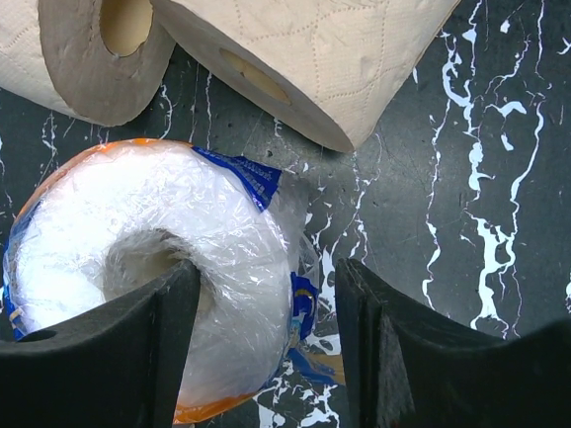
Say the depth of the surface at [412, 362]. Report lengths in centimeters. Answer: approximately 6.5 cm
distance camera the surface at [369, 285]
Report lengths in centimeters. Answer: approximately 11.0 cm
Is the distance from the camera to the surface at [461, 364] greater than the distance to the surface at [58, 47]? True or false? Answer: false
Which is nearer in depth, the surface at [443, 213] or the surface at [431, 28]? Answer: the surface at [431, 28]
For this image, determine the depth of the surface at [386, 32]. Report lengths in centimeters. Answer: approximately 14.5 cm
